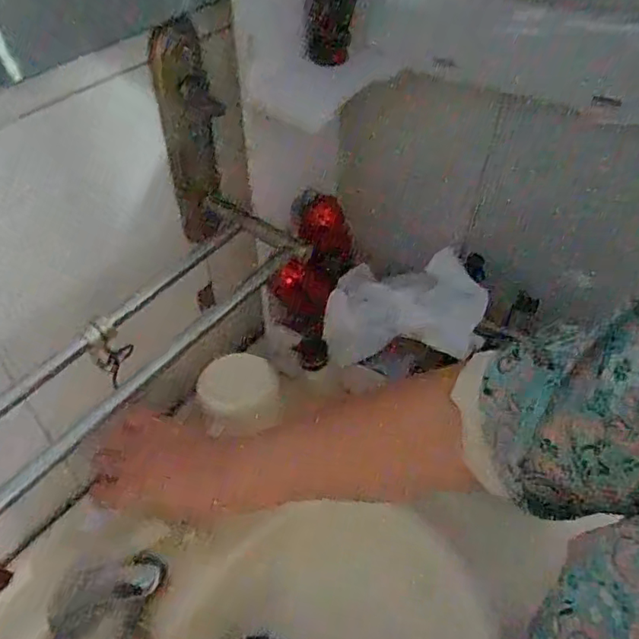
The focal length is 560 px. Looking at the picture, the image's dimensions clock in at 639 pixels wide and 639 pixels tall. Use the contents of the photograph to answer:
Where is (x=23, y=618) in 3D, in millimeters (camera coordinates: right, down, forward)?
(-247, 250, 468)

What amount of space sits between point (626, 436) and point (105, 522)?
44.0cm

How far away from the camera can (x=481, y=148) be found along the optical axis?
0.453m

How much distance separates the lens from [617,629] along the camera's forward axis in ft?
0.863

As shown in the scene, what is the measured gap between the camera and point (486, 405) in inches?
13.58

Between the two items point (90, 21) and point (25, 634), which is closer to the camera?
point (25, 634)

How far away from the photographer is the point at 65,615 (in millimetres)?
429

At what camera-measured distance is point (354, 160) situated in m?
0.499

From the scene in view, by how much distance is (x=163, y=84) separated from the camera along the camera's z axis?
16.15 inches

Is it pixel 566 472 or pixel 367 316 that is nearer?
pixel 566 472

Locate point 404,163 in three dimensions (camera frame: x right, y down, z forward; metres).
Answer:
(0.074, -0.135, 0.487)

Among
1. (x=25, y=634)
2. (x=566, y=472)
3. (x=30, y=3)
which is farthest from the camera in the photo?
(x=30, y=3)

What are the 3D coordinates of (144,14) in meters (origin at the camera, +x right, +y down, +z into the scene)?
(-0.214, -0.374, 0.687)

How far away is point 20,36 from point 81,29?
86mm

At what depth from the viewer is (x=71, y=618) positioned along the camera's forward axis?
43.2 cm

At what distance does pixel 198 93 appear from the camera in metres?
0.428

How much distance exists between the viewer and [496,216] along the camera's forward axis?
1.577ft

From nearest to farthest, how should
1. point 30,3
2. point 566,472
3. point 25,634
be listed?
point 566,472 < point 25,634 < point 30,3

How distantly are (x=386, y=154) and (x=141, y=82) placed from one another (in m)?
0.205

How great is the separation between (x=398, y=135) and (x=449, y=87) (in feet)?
0.215

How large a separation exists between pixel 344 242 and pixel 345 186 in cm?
5.5

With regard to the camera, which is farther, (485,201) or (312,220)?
(312,220)

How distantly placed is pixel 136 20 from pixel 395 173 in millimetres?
435
